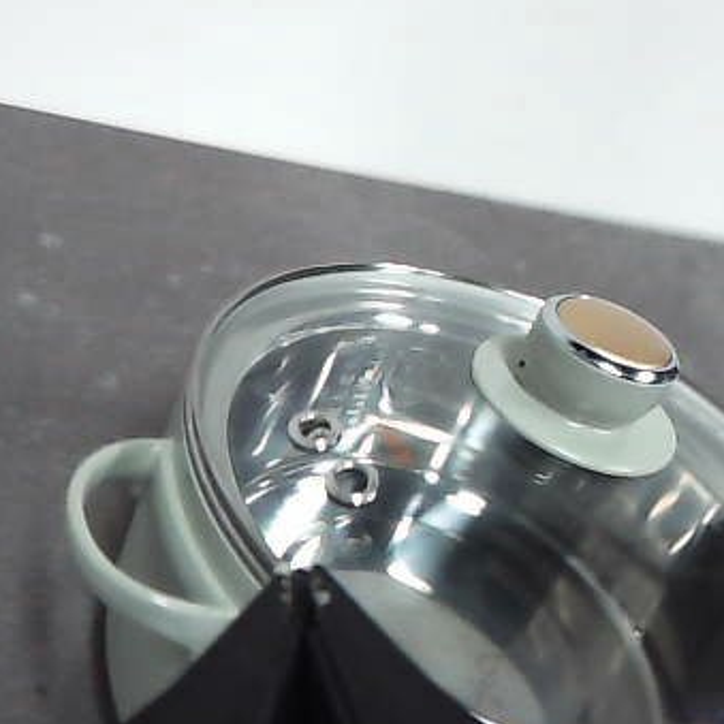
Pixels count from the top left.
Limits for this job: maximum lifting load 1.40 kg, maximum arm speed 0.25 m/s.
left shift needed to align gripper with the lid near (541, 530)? nope
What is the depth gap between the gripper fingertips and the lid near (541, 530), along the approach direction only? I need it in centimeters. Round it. 25 cm
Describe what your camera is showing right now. A pale green pot with a clear, metal-rimmed lid sits on a dark grey surface against a white background, with black gripper fingers at the bottom of the view.
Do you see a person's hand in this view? No, no hand is visible.
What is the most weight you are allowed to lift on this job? The maximum lifting load is 1.40 kg.
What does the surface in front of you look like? Dark grey, with a straight edge
